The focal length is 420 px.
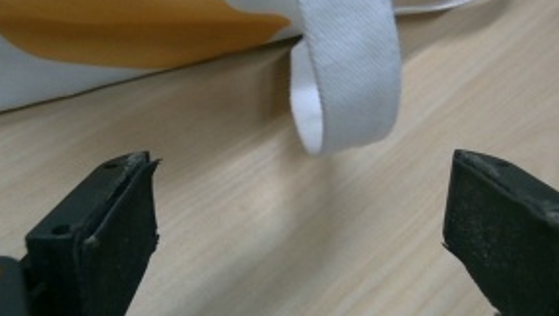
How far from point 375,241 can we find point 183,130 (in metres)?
0.09

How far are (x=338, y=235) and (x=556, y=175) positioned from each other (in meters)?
0.11

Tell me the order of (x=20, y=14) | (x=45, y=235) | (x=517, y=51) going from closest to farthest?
1. (x=45, y=235)
2. (x=20, y=14)
3. (x=517, y=51)

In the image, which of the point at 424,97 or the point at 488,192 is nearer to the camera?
the point at 488,192

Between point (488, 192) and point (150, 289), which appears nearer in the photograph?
point (488, 192)

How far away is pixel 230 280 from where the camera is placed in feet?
0.47

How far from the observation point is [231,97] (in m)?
0.19

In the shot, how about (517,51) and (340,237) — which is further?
(517,51)

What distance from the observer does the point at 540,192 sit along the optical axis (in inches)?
3.02

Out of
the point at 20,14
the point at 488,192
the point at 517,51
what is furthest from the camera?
the point at 517,51

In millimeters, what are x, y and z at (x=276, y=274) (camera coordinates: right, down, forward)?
(-1, 40, 147)

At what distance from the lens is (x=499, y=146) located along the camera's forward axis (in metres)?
0.20

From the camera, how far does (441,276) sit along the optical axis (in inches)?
6.21

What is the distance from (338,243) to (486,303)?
0.06 metres

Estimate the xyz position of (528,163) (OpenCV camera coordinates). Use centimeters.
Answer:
(11.5, 0.3, 19.7)

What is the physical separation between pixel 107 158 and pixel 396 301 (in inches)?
4.70

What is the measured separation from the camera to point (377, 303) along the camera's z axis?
0.15 meters

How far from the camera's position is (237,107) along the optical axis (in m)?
0.19

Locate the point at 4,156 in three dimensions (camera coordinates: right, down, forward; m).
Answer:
(-0.103, -0.001, 0.154)

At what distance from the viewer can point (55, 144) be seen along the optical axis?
161 mm

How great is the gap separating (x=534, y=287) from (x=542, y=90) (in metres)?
0.20

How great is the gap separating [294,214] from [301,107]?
44 millimetres

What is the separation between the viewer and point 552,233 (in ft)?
0.23
